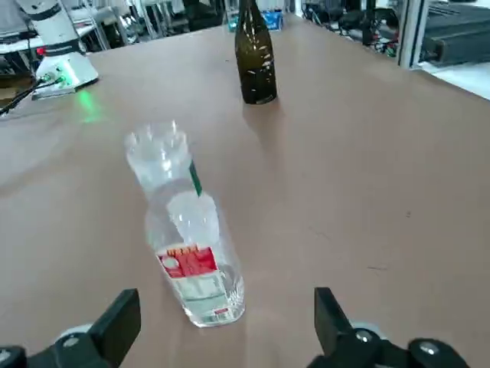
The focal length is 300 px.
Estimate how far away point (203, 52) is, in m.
1.217
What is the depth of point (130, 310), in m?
0.129
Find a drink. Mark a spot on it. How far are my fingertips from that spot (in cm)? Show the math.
Where the fingertips would meet: pixel (229, 289), depth ≈ 15.6 cm
Drink: pixel (254, 53), depth ≈ 64.8 cm
Forward = object depth − fingertip depth = 64.8 − 15.6 = 49.2 cm
Right of the fingertips ≈ 2.7 cm
Down from the fingertips ≈ -34.4 cm
Total distance = √(forward² + right² + down²) = √(49.2² + 2.7² + (-34.4)²) = 60.1 cm
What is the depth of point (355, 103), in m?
0.636
